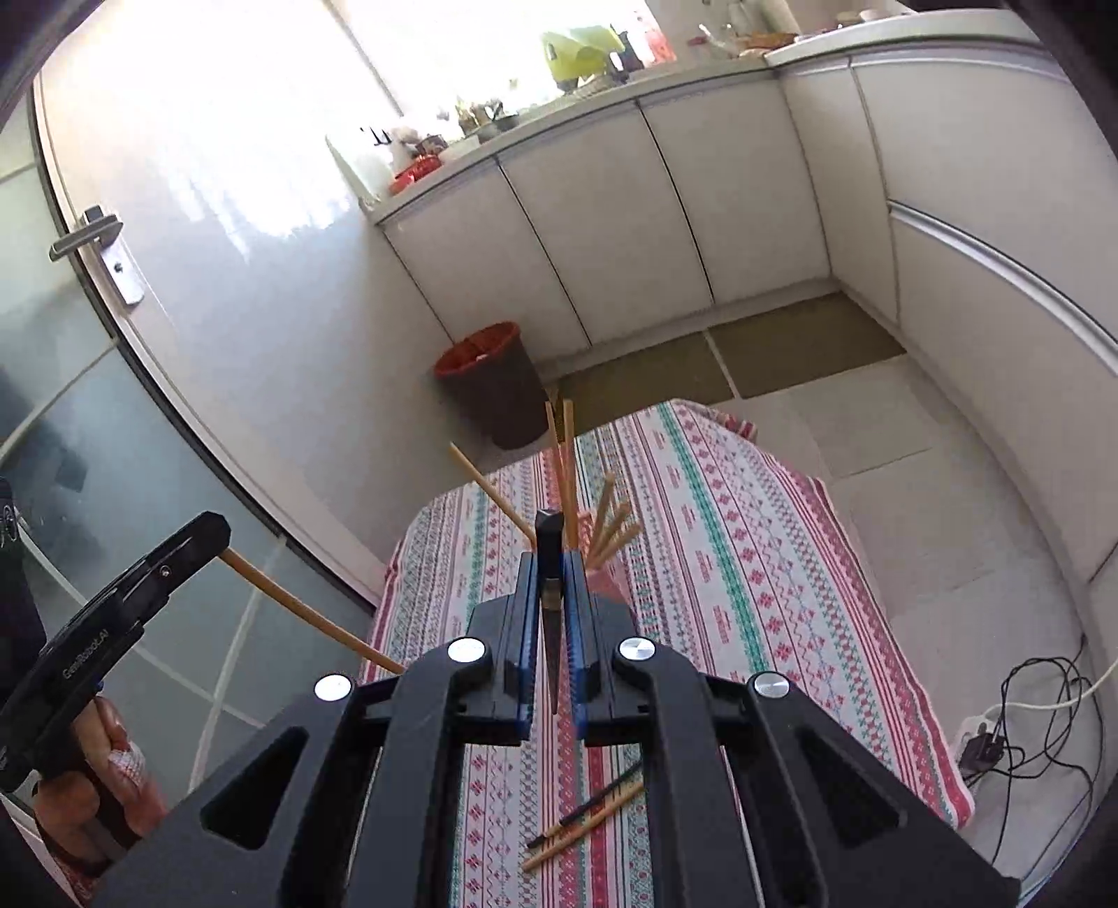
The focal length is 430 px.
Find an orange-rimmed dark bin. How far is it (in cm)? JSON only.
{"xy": [487, 370], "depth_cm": 106.3}
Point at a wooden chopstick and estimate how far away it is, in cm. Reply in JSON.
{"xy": [235, 559], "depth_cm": 14.8}
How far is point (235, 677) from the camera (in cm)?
35.6
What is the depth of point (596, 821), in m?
0.272
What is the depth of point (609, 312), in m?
1.215
